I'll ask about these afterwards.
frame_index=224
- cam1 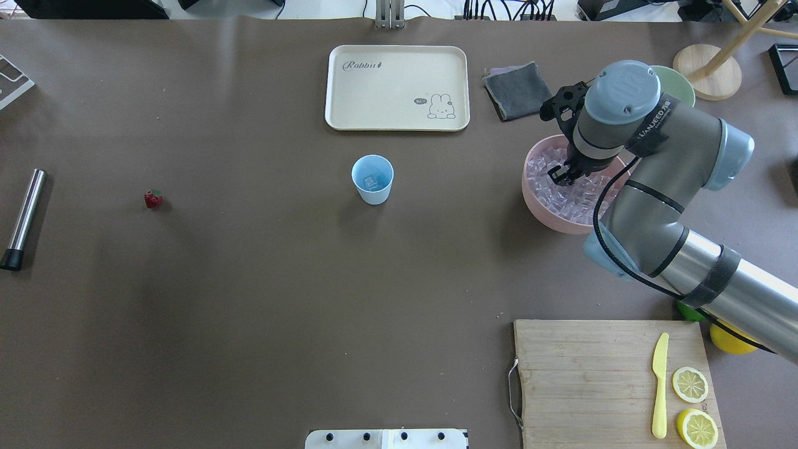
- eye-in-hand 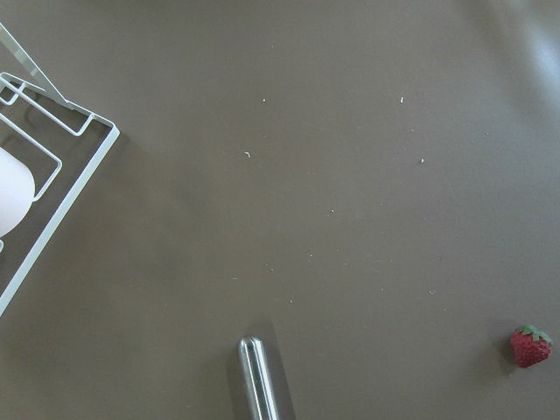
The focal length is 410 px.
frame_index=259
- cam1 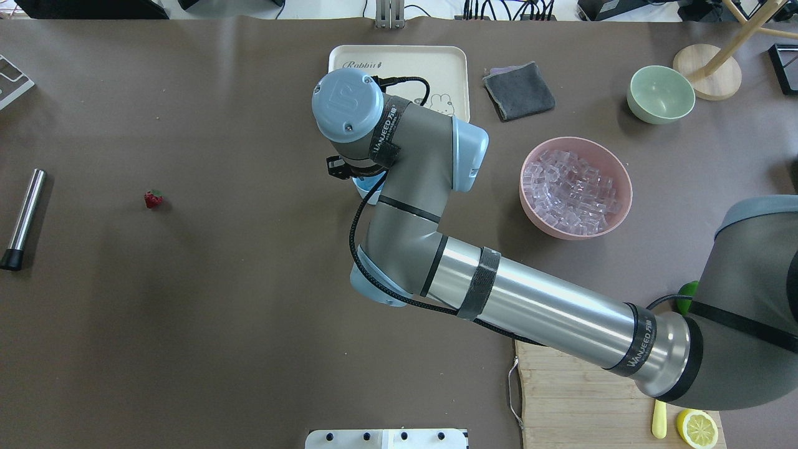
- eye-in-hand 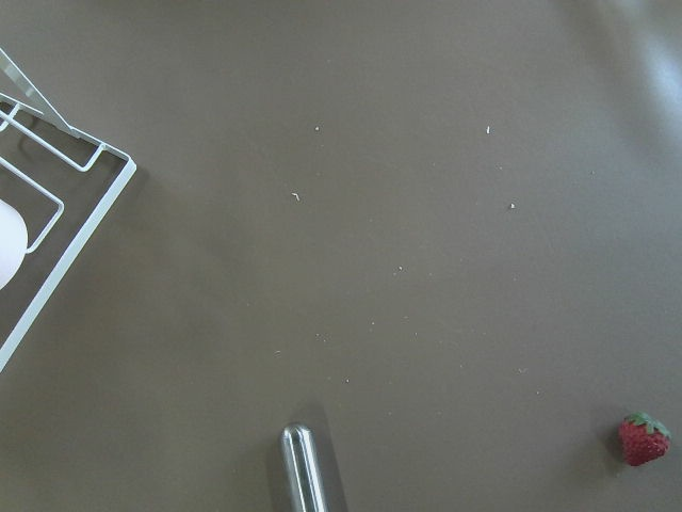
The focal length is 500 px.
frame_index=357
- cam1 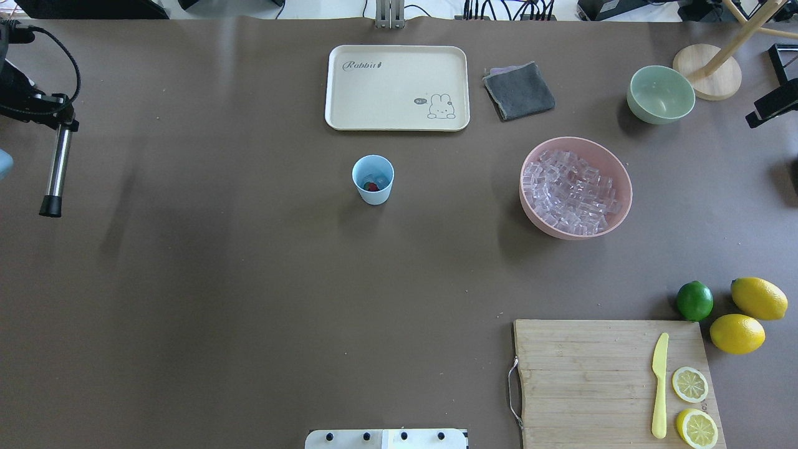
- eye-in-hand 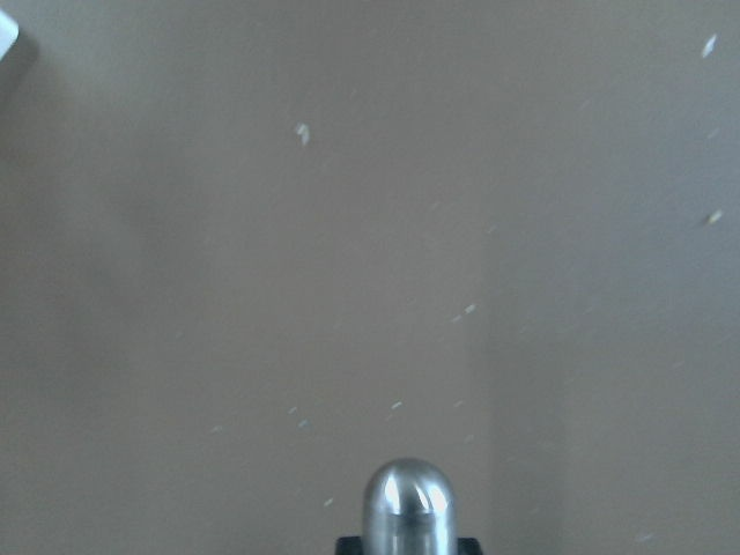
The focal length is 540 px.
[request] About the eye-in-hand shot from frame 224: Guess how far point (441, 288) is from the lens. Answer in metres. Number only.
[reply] 0.381
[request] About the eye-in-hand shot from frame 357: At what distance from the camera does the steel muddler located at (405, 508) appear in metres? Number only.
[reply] 0.149
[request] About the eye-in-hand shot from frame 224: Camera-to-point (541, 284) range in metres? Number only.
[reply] 0.388
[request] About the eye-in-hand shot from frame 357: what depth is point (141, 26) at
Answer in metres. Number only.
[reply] 0.226
